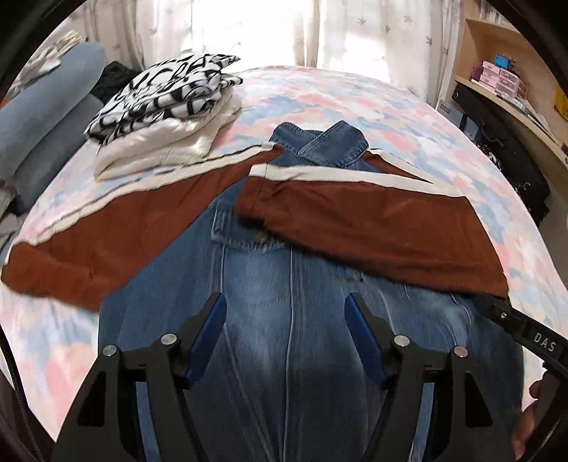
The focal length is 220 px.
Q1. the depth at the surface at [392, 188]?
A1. Roughly 307mm.

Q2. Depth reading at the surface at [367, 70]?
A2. Roughly 967mm.

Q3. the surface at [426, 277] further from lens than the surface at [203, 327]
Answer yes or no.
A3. Yes.

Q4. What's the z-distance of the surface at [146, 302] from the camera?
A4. Roughly 175mm.

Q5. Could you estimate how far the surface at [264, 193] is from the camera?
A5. Roughly 272mm.

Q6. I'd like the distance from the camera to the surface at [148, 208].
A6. Roughly 268mm.

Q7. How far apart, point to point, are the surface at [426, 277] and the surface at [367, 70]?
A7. Roughly 1379mm.

